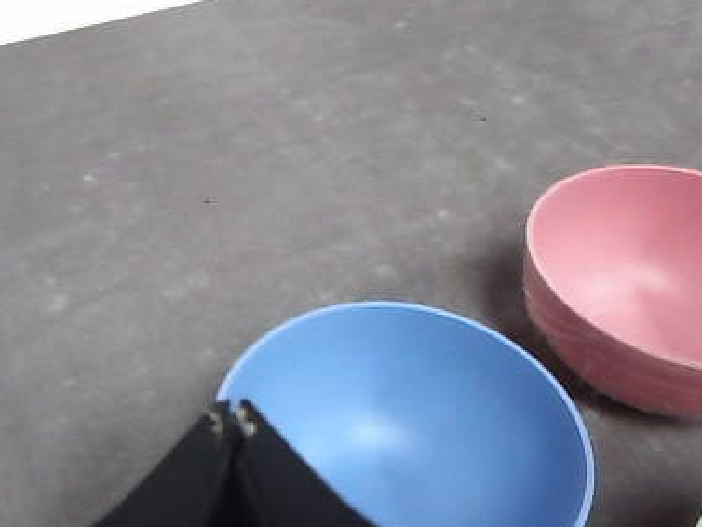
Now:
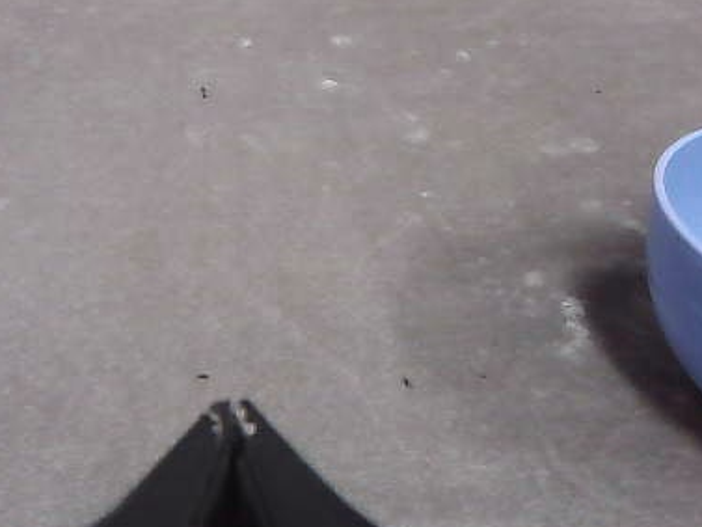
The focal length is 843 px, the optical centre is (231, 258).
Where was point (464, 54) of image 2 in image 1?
[90, 179]
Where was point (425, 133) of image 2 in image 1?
[63, 300]
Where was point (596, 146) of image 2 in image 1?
[208, 277]
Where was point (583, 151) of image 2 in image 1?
[198, 285]
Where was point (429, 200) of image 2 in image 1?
[72, 391]
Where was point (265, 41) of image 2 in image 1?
out of view
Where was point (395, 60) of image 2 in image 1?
[27, 203]
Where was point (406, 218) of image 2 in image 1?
[55, 422]
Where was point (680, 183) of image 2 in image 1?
hidden
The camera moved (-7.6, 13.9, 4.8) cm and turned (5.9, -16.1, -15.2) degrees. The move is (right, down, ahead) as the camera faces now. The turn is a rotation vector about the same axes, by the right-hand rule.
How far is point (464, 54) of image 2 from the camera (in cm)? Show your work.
Same point in image 1: (90, 179)
Lens distortion: small
Corrected for the turn = (90, 179) rotated by (-5.9, 16.1, 15.2) degrees = (340, 263)
Shift in y = 263 - 54 = 209 px
Pixels from centre = 263 - 258 = 5 px
Depth = (focal length · move down - pixels from centre · move ahead) / shift = (843 · 13.9 - 5 · 4.8) / 209 = (11717.7 - 24) / 209 = 11693.7 / 209 = 56.0 cm
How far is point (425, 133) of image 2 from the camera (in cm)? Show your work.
Same point in image 1: (63, 300)
Lens distortion: small
Corrected for the turn = (63, 300) rotated by (-5.9, 16.1, 15.2) degrees = (283, 372)
Shift in y = 372 - 133 = 239 px
Pixels from centre = 372 - 258 = 114 px
Depth = (focal length · move down - pixels from centre · move ahead) / shift = (843 · 13.9 - 114 · 4.8) / 239 = (11717.7 - 547.2) / 239 = 11170.5 / 239 = 46.7 cm
